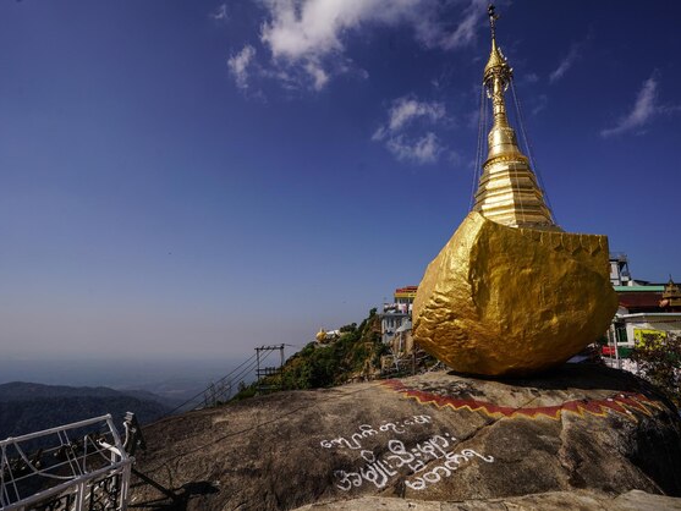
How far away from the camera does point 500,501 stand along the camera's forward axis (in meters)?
6.32

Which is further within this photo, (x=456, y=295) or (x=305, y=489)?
(x=456, y=295)

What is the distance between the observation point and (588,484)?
7.04 meters

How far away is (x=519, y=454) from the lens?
744cm

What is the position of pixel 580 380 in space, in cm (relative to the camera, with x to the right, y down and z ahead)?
(606, 318, 1038)

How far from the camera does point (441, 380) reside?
10.5 m

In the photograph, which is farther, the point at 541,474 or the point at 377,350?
the point at 377,350

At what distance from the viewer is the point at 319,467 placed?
22.5 ft

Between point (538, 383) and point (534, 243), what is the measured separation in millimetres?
3452

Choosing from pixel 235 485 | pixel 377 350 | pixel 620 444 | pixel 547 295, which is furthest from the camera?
pixel 377 350

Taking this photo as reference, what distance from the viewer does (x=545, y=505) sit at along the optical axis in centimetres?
618

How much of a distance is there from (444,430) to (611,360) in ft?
72.6

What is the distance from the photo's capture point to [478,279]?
31.1ft

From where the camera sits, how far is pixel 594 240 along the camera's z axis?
10.5m

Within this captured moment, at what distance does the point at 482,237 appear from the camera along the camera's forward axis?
31.4ft

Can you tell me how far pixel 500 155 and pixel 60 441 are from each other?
1935 centimetres

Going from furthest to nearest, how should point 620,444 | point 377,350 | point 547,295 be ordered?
point 377,350 > point 547,295 > point 620,444

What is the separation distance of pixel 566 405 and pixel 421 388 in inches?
123

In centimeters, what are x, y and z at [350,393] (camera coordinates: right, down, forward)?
(24, 341, 1004)

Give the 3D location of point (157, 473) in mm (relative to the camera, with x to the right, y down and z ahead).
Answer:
(-3036, 3613, 6632)

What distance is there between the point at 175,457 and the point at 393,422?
4.14 metres

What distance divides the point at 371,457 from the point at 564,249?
22.2ft

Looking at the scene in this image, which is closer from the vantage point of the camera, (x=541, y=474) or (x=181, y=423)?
(x=541, y=474)
